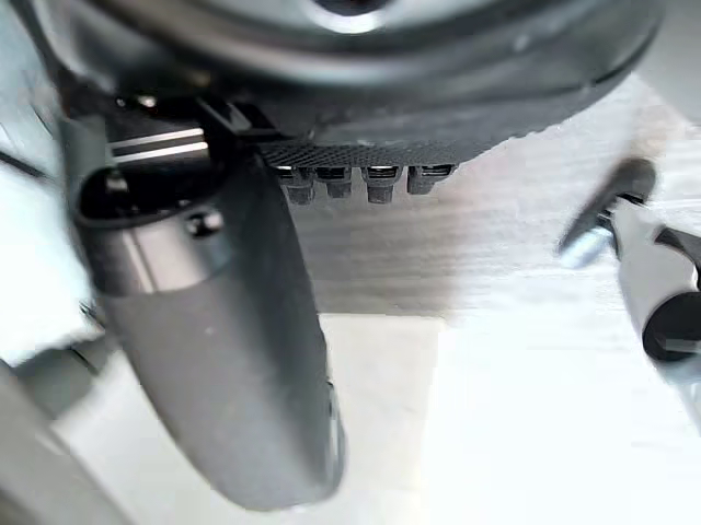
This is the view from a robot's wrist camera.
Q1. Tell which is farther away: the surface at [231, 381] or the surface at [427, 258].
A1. surface at [427, 258]

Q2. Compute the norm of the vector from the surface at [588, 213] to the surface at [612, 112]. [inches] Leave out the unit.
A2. 6.2

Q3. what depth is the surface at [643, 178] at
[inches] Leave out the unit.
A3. 19.8

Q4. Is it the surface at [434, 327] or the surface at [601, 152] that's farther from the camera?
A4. surface at [434, 327]

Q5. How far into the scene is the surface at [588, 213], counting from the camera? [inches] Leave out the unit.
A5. 21.7

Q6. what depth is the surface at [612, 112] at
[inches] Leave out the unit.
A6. 18.7

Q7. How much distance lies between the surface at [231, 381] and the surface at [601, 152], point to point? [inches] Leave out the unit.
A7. 24.7

